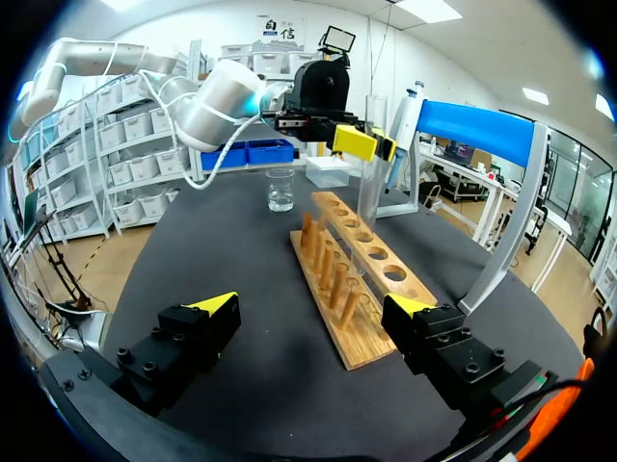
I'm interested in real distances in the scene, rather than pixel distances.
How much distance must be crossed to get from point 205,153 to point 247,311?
1689 mm

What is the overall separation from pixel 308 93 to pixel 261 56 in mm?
1768

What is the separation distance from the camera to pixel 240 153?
63.52 inches

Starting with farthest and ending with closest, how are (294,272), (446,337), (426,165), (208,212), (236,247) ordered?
1. (426,165)
2. (208,212)
3. (236,247)
4. (294,272)
5. (446,337)

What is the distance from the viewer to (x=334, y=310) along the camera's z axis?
0.694 feet

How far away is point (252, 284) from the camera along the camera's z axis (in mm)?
259

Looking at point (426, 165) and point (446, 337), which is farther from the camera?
point (426, 165)

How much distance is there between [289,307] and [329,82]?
277mm

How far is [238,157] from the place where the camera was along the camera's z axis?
1.63 meters

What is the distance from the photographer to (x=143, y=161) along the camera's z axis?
133.0 centimetres

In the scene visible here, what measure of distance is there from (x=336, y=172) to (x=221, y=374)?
1.808 ft

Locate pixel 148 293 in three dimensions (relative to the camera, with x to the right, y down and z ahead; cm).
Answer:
(-24.2, 10.1, 21.5)

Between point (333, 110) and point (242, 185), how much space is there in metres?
0.45

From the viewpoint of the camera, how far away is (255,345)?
0.596ft

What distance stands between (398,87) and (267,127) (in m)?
1.94

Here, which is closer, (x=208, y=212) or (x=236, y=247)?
(x=236, y=247)

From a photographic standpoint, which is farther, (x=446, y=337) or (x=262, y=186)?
(x=262, y=186)

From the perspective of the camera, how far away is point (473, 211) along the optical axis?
95.59 inches

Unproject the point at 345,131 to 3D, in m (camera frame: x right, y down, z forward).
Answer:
(0.029, -0.083, 0.166)

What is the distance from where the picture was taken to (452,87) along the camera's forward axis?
7.869ft

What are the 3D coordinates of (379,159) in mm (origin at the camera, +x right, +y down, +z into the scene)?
(61, -60, 172)

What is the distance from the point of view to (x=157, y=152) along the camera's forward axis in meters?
1.42

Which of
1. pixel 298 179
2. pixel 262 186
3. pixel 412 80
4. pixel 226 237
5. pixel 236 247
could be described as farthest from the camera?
pixel 412 80
